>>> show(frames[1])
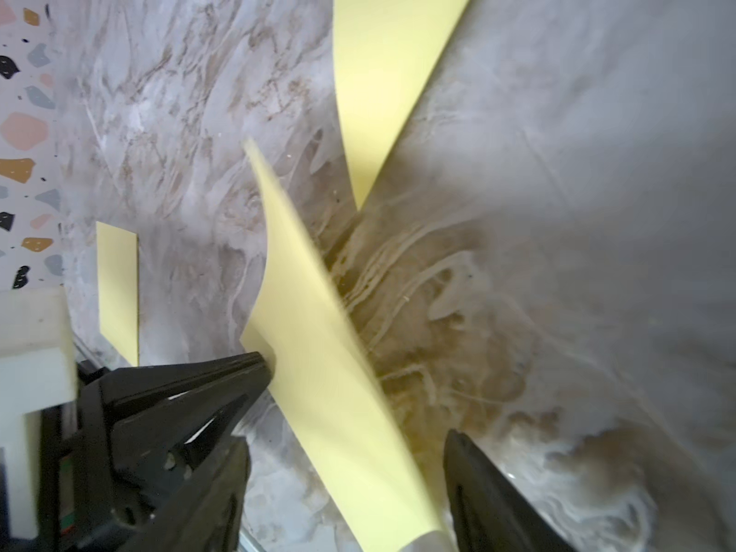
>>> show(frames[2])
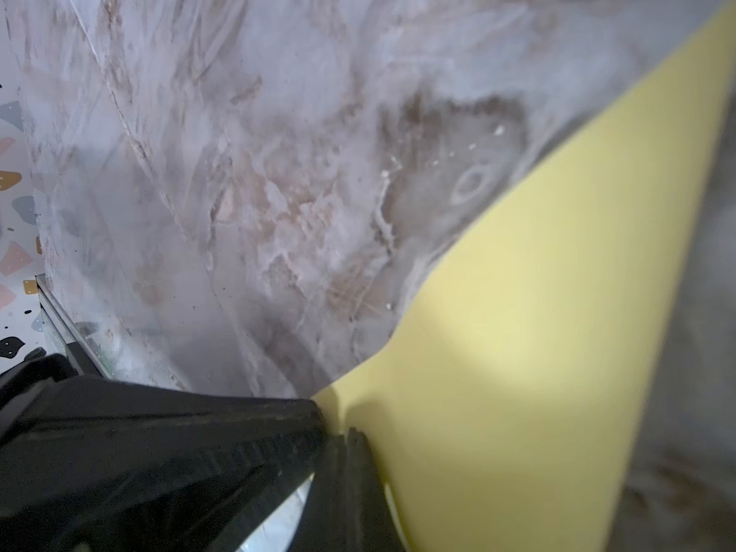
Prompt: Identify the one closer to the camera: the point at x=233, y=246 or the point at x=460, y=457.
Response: the point at x=460, y=457

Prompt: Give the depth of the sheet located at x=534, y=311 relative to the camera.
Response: 62mm

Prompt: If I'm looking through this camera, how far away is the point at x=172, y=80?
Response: 131mm

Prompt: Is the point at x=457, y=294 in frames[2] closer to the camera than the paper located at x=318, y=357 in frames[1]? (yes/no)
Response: yes

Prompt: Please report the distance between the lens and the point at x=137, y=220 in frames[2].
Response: 175mm

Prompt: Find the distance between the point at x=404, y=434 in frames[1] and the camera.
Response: 143mm

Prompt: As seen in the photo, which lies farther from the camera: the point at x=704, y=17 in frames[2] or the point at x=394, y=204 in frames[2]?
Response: the point at x=394, y=204 in frames[2]

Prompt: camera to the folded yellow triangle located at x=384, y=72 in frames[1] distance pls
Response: 122mm

